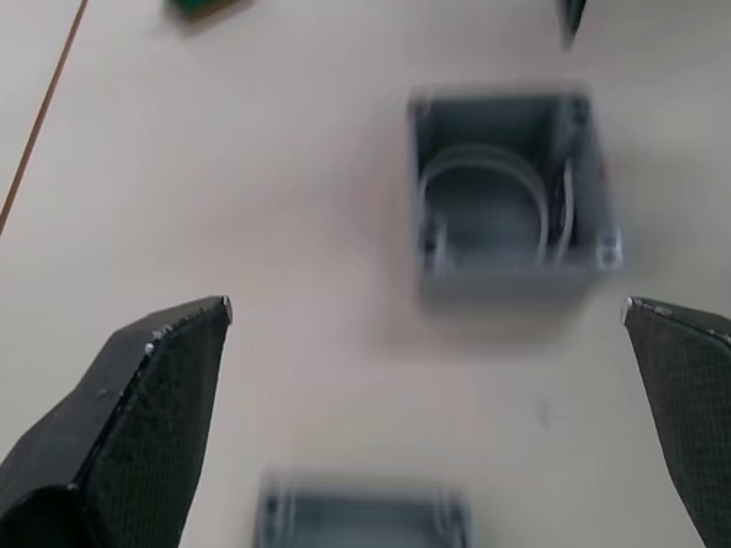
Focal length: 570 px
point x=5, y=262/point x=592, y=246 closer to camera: Point x=592, y=246.
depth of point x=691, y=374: 8 cm.
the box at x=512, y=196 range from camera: 24 cm.
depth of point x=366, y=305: 22 cm.
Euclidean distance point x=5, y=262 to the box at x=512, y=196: 22 cm.
